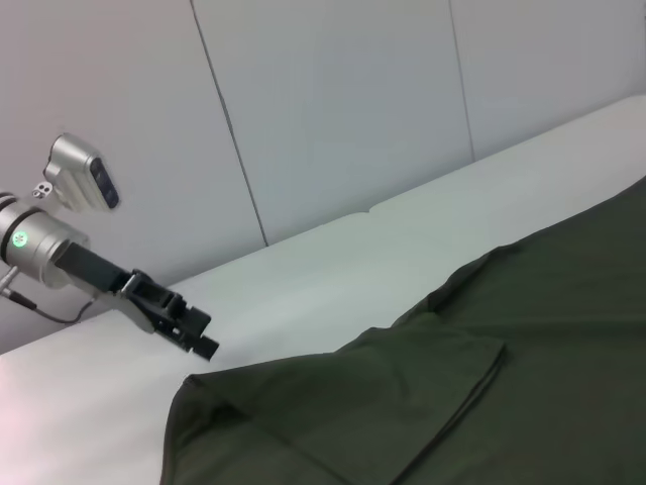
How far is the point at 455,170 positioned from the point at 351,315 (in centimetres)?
46.8

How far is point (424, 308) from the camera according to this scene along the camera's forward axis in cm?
60.0

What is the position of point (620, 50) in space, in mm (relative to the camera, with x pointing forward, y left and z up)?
(1080, -510, 339)

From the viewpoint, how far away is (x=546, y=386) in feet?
1.52

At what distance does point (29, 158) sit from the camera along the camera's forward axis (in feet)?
2.49

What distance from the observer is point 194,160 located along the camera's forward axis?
840 millimetres

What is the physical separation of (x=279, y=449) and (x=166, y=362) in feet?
0.76

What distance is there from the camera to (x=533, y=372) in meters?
0.48

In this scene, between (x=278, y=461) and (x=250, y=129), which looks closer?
(x=278, y=461)

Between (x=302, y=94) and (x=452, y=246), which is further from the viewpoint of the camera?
(x=302, y=94)

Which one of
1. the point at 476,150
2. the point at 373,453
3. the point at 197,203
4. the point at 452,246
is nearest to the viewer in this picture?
the point at 373,453

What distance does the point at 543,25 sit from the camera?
3.310 feet

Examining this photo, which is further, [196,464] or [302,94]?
[302,94]

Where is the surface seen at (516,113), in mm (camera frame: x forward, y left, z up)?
(1043, -317, 220)

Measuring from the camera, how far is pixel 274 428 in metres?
0.50

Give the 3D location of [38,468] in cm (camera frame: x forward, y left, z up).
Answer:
(54.0, 25.4, -19.7)

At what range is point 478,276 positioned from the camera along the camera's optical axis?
64.9 centimetres

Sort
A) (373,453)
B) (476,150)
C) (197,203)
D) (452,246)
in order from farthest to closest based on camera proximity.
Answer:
(476,150) > (197,203) > (452,246) > (373,453)

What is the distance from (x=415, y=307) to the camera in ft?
1.99

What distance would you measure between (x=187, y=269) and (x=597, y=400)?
60.1 cm

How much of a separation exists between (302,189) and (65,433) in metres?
0.47

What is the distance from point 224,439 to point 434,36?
69.0 centimetres

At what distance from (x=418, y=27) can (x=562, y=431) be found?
678mm
